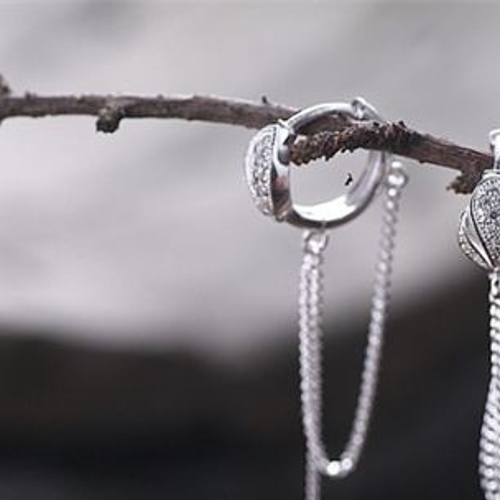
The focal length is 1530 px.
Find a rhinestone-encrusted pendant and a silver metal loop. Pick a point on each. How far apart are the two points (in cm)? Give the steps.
Rhinestone-encrusted pendant: at (492, 224), depth ~ 14.1 cm
Silver metal loop: at (278, 170), depth ~ 14.8 cm
Difference across the image ~ 2.1 cm
Depth difference = 14.8 - 14.1 = 0.7 cm
Total distance = sqrt(difference across the image**2 + depth difference**2) = sqrt(2.1**2 + 0.7**2) = 2.2 cm
